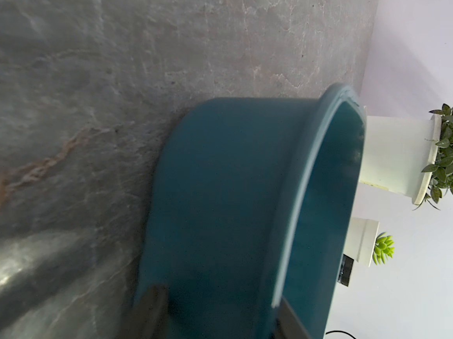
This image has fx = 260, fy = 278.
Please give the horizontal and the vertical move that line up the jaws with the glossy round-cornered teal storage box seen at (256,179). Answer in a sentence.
Shift it 0.6 in right and 1.6 in up.
